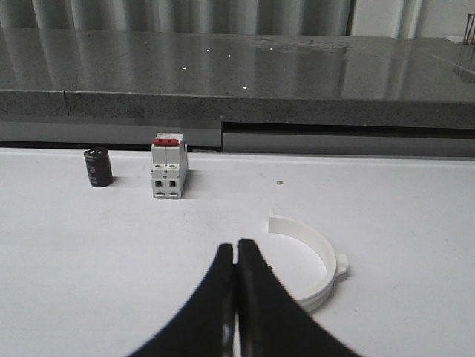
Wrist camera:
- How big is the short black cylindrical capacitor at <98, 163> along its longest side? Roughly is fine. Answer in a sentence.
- In the real world, the longest dimension of the short black cylindrical capacitor at <98, 163> is about 0.05 m.
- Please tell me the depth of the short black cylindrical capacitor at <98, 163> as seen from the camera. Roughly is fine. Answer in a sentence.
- The short black cylindrical capacitor at <98, 163> has a depth from the camera of 0.47 m.
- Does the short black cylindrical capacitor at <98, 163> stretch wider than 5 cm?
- No.
